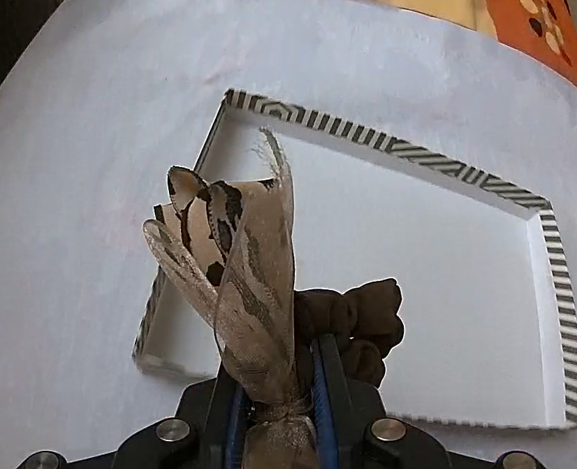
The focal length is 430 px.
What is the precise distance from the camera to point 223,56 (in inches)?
15.10

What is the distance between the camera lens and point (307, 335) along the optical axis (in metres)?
0.126

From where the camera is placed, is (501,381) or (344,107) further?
(344,107)

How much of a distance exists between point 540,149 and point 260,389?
1.612 feet

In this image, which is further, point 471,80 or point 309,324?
point 471,80

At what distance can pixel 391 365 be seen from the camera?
28.5 cm

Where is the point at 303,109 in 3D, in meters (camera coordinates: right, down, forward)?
(0.013, -0.103, 0.344)

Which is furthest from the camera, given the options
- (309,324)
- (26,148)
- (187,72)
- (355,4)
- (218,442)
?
(355,4)

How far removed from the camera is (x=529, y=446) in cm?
27.4

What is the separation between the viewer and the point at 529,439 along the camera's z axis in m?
0.277

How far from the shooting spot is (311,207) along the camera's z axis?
0.335 metres

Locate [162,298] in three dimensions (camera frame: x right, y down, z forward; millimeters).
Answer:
(-79, 40, 258)

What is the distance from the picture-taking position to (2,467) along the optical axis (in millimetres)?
185

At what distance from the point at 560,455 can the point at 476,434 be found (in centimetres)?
10.4

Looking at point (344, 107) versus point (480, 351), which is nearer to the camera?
point (480, 351)

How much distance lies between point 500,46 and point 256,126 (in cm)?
33.1

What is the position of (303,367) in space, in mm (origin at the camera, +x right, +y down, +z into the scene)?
(4, 35, 110)

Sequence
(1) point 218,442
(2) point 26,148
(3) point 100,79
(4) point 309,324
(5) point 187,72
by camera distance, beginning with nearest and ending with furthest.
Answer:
(1) point 218,442, (4) point 309,324, (2) point 26,148, (3) point 100,79, (5) point 187,72

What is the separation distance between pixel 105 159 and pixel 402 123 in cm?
27.8

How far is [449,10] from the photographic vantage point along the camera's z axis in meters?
0.440

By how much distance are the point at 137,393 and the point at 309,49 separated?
344 mm

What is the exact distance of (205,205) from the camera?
108 millimetres

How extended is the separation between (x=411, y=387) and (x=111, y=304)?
0.693 ft
